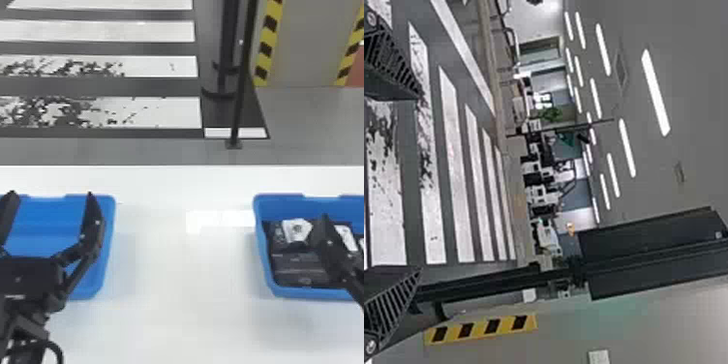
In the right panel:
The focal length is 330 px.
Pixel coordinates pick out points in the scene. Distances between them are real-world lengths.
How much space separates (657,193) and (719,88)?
2823 millimetres

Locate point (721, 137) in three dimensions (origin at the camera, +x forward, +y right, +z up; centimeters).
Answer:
(318.8, 167.9, 43.1)

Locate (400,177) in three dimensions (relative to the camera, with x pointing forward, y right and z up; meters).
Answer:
(2.372, -1.059, 0.039)

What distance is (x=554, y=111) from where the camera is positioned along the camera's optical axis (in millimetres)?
12044

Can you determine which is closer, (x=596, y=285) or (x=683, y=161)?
(x=596, y=285)

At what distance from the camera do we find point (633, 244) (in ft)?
5.315

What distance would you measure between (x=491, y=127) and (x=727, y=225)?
15.025ft

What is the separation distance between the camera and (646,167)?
236.81 inches

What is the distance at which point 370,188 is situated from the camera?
1943mm

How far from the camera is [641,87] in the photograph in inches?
213.70

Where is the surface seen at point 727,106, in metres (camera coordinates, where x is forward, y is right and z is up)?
(2.967, 1.618, 0.673)

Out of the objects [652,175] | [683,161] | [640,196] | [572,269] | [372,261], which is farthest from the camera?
[640,196]

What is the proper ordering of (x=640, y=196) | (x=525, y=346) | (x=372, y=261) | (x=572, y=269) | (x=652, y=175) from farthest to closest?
(x=640, y=196), (x=652, y=175), (x=525, y=346), (x=372, y=261), (x=572, y=269)

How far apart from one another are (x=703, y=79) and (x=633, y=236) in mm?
2409

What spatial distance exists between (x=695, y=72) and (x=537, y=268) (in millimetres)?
2673

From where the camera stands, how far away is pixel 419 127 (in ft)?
9.379

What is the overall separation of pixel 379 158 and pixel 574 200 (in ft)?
36.824

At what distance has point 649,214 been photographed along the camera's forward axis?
20.934 feet

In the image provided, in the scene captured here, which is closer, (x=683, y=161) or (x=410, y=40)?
(x=410, y=40)

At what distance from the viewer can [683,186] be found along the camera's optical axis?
4404 millimetres

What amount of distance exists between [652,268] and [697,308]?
81.3 centimetres

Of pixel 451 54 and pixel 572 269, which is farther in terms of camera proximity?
pixel 451 54

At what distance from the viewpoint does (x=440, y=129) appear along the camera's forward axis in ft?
11.267
